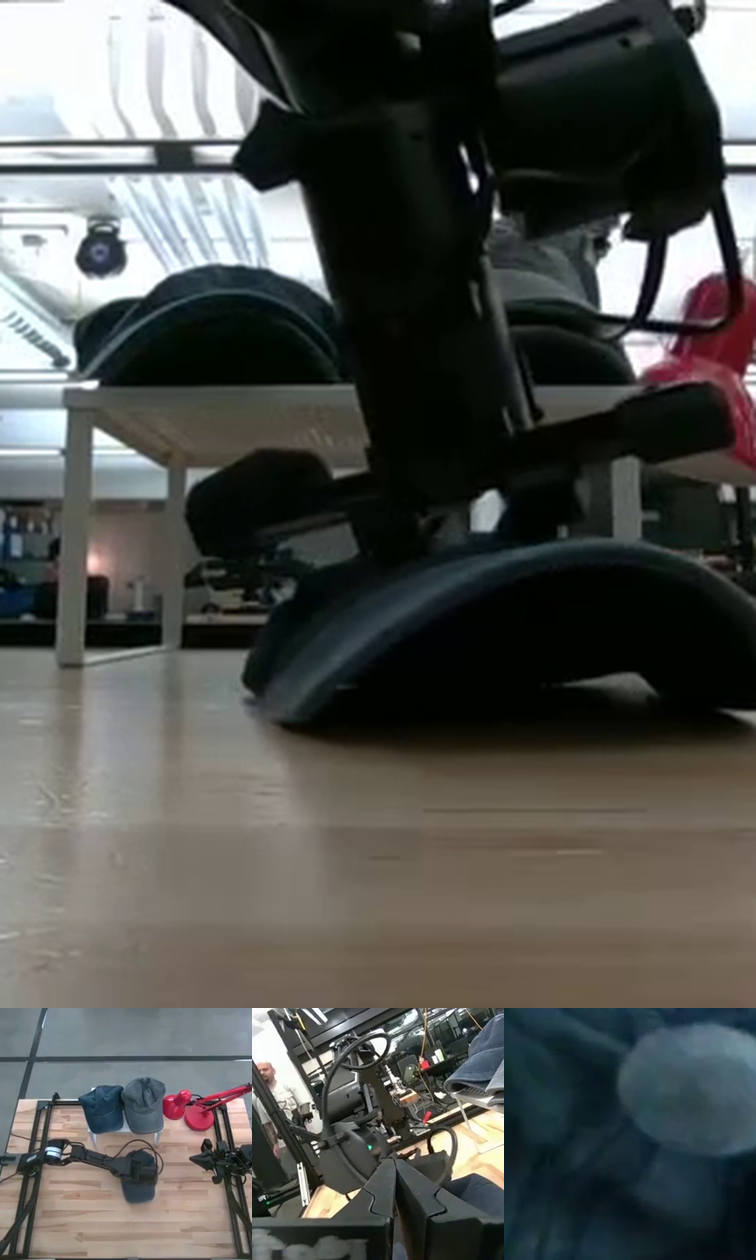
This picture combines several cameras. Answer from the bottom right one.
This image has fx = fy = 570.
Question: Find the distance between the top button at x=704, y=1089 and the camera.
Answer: 7.9 cm

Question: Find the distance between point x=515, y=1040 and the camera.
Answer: 9.0 cm

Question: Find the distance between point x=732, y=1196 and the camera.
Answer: 9.1 cm

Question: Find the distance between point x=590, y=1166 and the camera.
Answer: 9.2 cm

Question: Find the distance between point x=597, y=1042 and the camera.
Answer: 8.6 cm

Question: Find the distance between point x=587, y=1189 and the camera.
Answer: 9.4 cm

